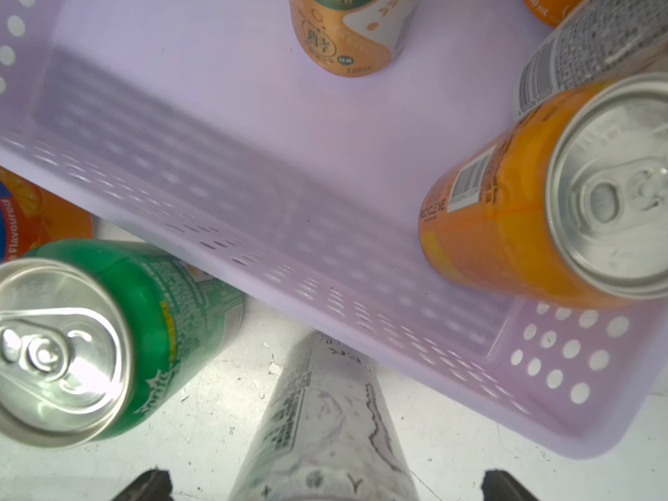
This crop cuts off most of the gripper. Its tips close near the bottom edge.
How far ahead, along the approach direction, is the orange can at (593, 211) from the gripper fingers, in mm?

29 mm from the fingertips.

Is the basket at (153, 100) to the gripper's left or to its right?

Left!

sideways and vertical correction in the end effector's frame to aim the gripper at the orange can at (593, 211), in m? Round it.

Aligning the claw with the orange can at (593, 211) in the tool frame takes 0.07 m right and 0.07 m up.

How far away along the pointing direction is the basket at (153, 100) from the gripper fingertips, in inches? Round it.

Something like 6 in.

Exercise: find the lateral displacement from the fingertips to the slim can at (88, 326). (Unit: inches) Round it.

Roughly 3 in left for the slim can at (88, 326).

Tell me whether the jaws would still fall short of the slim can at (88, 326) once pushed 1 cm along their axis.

yes

